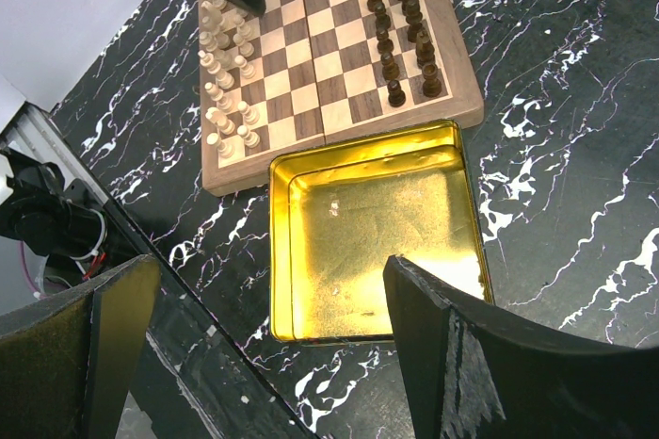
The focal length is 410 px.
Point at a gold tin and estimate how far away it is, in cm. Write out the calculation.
Location: (370, 194)
Edges: (271, 258), (477, 217)
Apparent span = sqrt((477 - 271)^2 + (258 - 217)^2) = 210 px
Physical span: about 18.0 cm
Depth = focal length * physical span / apparent span = 410 * 18.0 / 210 = 35.1 cm
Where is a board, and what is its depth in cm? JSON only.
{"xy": [314, 90], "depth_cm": 42.2}
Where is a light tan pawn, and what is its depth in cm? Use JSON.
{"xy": [223, 147], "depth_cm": 43.1}
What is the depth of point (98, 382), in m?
0.10
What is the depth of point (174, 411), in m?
0.41
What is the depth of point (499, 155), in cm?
35.5
